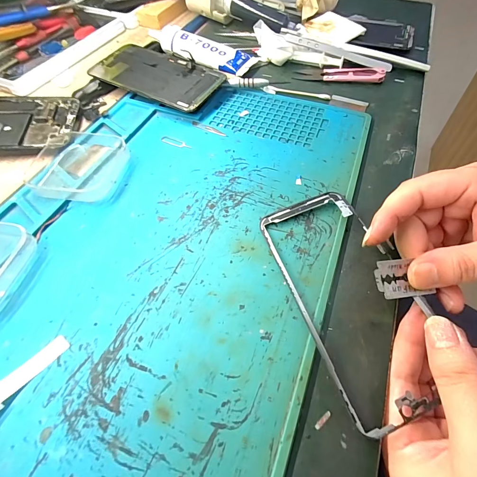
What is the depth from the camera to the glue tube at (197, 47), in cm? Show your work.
Edges: (149, 30), (250, 68)
Real size across the view ~ 12.7 cm
Size in the image = sqrt((250 - 149)**2 + (68 - 30)**2) = 108 px
Focal length ~ 290 px
Distance = focal length * real size / size in the image = 290 * 12.7 / 108 = 34.1 cm
